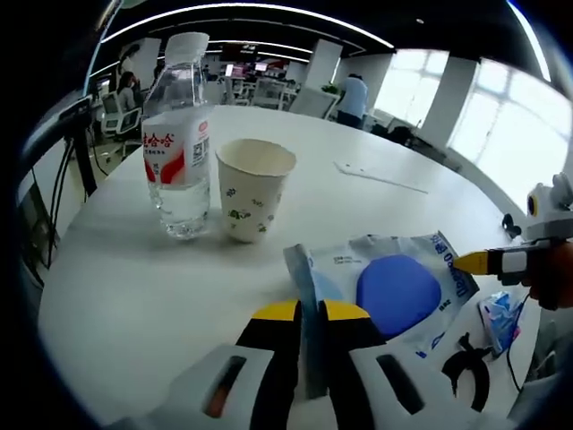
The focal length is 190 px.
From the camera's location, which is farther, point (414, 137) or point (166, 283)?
point (414, 137)

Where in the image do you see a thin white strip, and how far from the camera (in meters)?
(380, 176), 0.417 meters

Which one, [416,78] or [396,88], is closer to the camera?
[416,78]

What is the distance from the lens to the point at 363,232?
23.8 cm

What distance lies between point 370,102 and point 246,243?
4.925m

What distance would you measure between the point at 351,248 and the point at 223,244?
0.124m

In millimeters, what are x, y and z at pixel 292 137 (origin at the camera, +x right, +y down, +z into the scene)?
(-32, -222, 472)

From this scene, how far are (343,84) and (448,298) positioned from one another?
3287 mm

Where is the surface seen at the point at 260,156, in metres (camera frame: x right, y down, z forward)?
(-0.043, -0.062, 0.171)

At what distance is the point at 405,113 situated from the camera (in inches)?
113.08

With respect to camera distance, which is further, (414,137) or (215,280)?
(414,137)

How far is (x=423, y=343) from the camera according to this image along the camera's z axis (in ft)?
0.367

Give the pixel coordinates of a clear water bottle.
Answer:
(179, 143)

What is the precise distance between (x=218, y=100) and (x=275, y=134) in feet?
11.256

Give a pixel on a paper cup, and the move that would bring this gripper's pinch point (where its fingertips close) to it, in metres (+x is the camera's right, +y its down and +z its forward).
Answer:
[253,188], offset (-0.034, -0.073, 0.007)

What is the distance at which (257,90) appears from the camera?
2229 mm

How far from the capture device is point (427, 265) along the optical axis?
17.7 cm

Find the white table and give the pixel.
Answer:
(116, 287)

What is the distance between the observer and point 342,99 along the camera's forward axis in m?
2.508

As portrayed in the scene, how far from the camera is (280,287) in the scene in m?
0.154

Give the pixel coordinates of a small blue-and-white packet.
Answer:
(501, 318)

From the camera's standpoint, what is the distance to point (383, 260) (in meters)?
0.169
